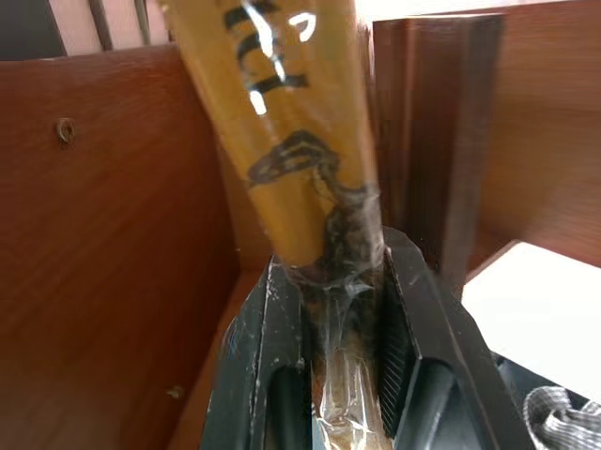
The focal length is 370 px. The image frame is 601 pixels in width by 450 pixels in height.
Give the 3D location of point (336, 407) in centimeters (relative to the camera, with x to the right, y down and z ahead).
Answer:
(0.8, 4.0, 8.1)

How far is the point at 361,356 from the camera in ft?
0.237

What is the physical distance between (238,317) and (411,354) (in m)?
0.030

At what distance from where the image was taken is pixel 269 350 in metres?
0.060

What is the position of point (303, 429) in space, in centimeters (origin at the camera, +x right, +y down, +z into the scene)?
(0.0, 3.6, 6.5)

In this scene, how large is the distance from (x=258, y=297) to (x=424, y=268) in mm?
32

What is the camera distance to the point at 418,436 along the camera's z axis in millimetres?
64

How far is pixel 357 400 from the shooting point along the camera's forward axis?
77mm

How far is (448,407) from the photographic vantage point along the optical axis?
0.190 ft

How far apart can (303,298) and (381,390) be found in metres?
0.028

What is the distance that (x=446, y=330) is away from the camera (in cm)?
6.0

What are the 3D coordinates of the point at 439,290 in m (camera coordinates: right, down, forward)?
(0.025, 0.011, 0.066)

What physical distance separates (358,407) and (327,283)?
31 mm

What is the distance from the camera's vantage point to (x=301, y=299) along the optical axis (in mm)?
67

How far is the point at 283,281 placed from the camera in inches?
2.72

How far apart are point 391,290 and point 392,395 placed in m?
0.020

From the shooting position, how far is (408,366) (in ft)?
0.198
